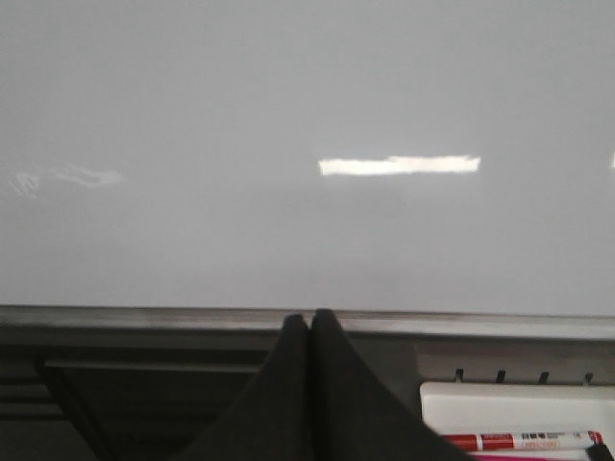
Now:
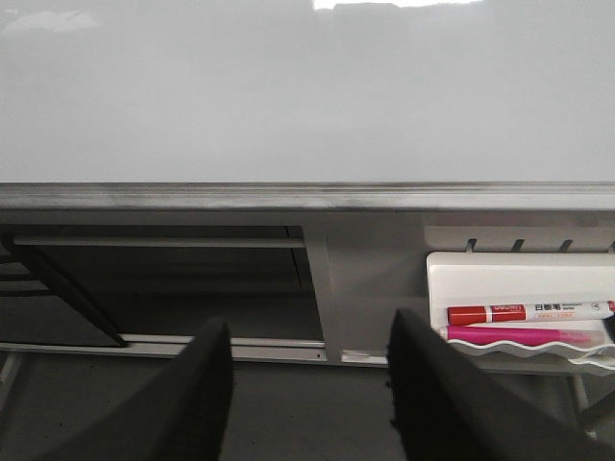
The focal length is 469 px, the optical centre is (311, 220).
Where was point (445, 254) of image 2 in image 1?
[436, 383]
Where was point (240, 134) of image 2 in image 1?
[260, 269]
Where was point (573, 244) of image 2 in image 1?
[550, 376]
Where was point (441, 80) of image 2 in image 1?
[417, 231]
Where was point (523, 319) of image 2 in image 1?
[511, 447]
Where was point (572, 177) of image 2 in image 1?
[529, 310]
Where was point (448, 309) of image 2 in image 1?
hidden
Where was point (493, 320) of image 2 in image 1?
[484, 448]
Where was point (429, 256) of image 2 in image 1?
[422, 386]
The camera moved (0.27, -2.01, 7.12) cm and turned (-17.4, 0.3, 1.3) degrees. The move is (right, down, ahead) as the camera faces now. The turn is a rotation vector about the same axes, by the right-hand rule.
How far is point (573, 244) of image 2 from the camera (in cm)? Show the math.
Same point in image 1: (550, 376)
Lens distortion: small
Corrected for the turn = (550, 376) rotated by (17.4, -0.3, -1.3) degrees = (537, 223)
Shift in x = 537 - 573 = -36 px
Pixels from centre = 537 - 311 = 226 px
Depth = (focal length * move right - pixels from centre * move ahead) / shift = (469 * 0.27 - 226 * 7.12) / (-36) = (126.63 - 1609.12) / (-36) = -1482.49 / (-36) = 41.2 cm
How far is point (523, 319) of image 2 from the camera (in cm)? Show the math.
Same point in image 1: (511, 447)
Lens distortion: small
Corrected for the turn = (511, 447) rotated by (17.4, -0.3, -1.3) degrees = (494, 285)
Shift in y = 285 - 319 = -34 px
Pixels from centre = 285 - 220 = 65 px
Depth = (focal length * move down - pixels from centre * move ahead) / shift = (469 * (-2.01) - 65 * 7.12) / (-34) = (-942.69 - 462.8) / (-34) = -1405.49 / (-34) = 41.3 cm
